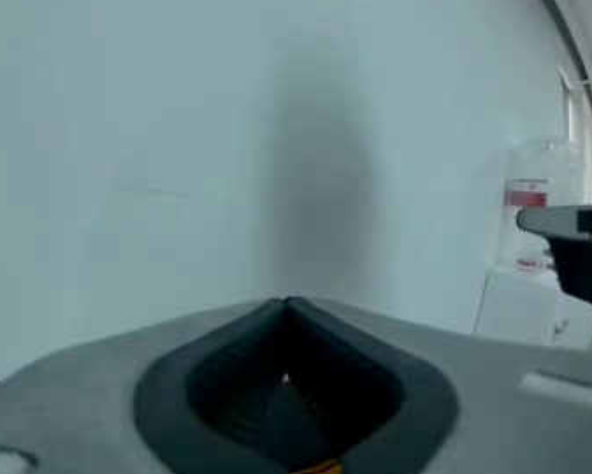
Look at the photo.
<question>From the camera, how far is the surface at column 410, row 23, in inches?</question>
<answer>Its depth is about 20.0 inches.</answer>
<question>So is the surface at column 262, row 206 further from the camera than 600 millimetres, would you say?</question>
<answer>no</answer>
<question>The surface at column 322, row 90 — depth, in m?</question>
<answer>About 0.444 metres.</answer>
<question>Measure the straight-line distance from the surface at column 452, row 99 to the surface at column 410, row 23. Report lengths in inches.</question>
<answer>It comes to 9.8 inches.</answer>
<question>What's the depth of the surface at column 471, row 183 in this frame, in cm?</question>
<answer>Roughly 74.1 centimetres.</answer>
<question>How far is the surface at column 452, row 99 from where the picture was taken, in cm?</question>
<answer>That's 63.0 centimetres.</answer>
